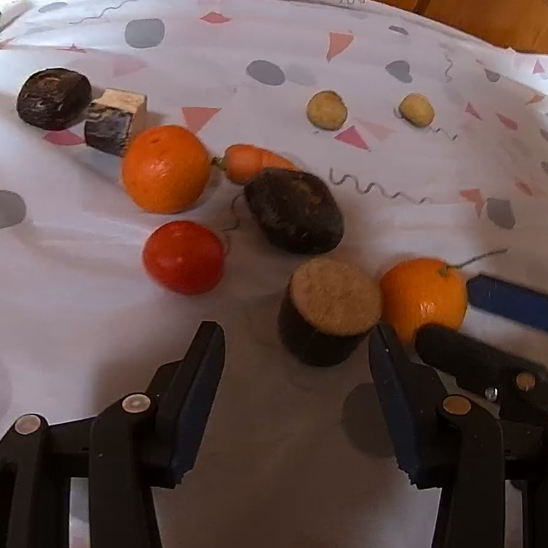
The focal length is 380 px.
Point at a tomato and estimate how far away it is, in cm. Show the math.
Location: (181, 256)
Edges: (149, 238), (222, 275)
Apparent size = sqrt((222 - 149)^2 + (275 - 238)^2) = 82 px
Real size ≈ 3.0 cm
Depth = focal length * real size / apparent size = 380 * 3.0 / 82 = 13.9 cm
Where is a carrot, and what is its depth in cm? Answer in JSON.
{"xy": [243, 161], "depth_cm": 18.0}
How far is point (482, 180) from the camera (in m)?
0.271
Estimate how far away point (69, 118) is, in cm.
17.3
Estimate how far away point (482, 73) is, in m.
0.365
